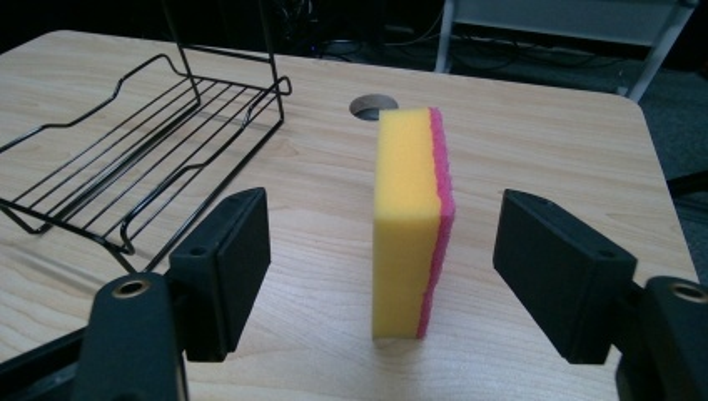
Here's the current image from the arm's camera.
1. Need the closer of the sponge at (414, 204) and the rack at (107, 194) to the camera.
sponge
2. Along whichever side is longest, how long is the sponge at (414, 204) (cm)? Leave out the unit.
12.2
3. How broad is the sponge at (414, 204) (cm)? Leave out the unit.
2.8
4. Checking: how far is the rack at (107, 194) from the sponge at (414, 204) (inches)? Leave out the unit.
11.3
